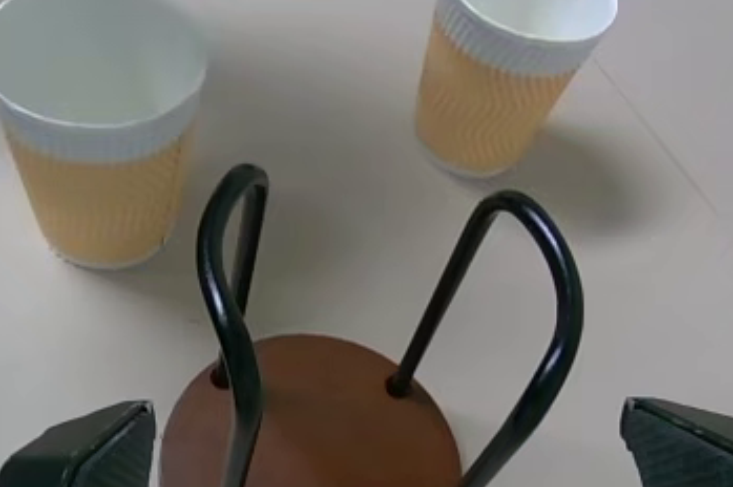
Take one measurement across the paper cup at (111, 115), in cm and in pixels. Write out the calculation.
True span ~ 6.8 cm
Endpoints: (11, 152), (200, 83)
Span in pixels = sqrt((200 - 11)**2 + (152 - 83)**2) = 201 px
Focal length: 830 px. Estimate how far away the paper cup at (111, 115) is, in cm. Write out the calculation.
Depth = focal length * true span / span in pixels = 830 * 6.8 / 201 = 28.1 cm
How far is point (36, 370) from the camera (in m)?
0.302
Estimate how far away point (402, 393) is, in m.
0.302
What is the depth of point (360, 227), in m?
0.358
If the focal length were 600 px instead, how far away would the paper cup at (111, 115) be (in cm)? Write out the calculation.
Depth = focal length * true span / span in pixels = 600 * 6.8 / 201 = 20.3 cm
